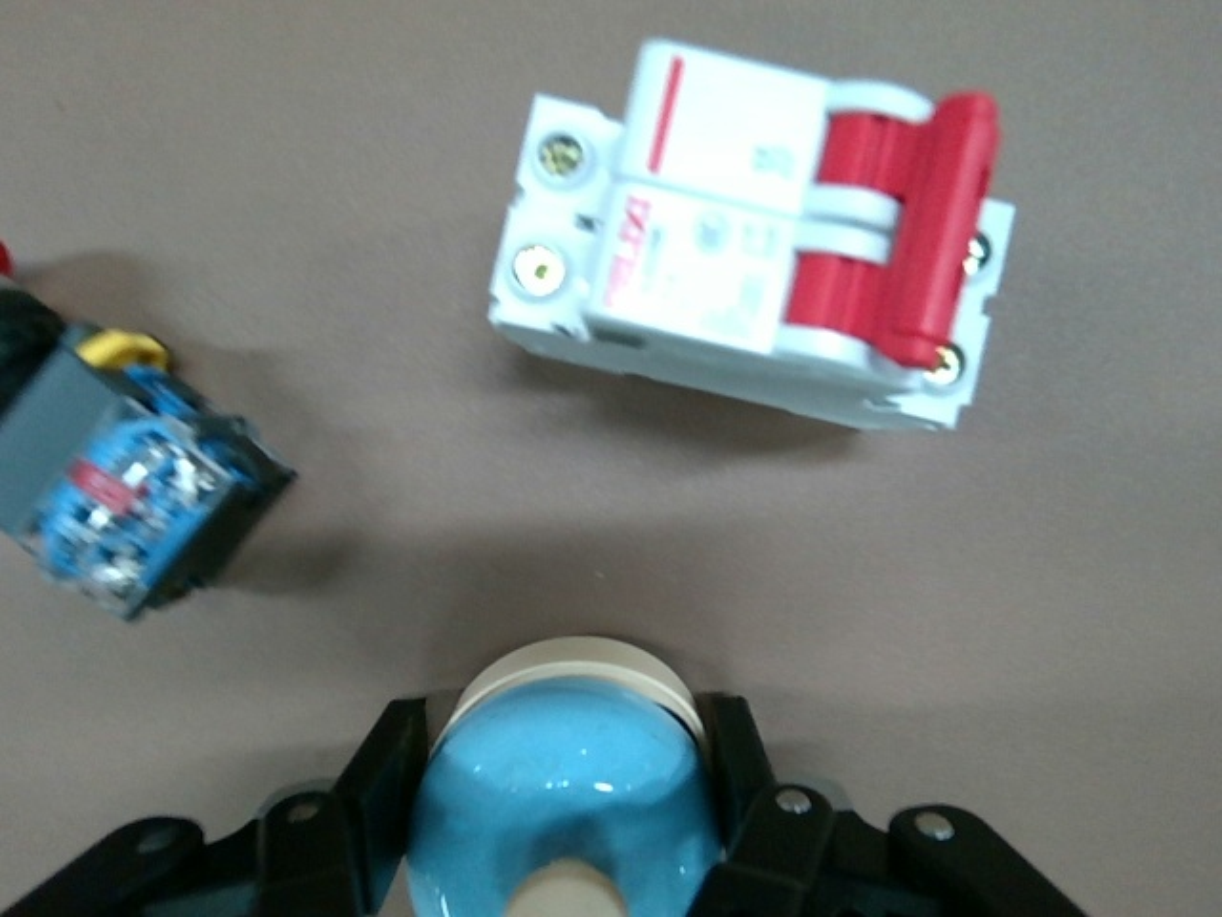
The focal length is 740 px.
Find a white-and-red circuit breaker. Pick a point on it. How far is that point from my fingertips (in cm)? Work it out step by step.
Where the fingertips would meet: at (566, 730), depth ~ 16.4 cm
White-and-red circuit breaker: at (783, 237), depth ~ 9.0 cm
Forward = object depth - fingertip depth = 9.0 - 16.4 = -7.4 cm
Right of the fingertips ~ 3.1 cm
Down from the fingertips ~ -8.7 cm
Total distance = sqrt(forward**2 + right**2 + down**2) = sqrt((-7.4)**2 + 3.1**2 + (-8.7)**2) = 11.8 cm
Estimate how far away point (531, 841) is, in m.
0.121
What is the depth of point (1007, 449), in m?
0.155
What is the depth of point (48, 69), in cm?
15.4
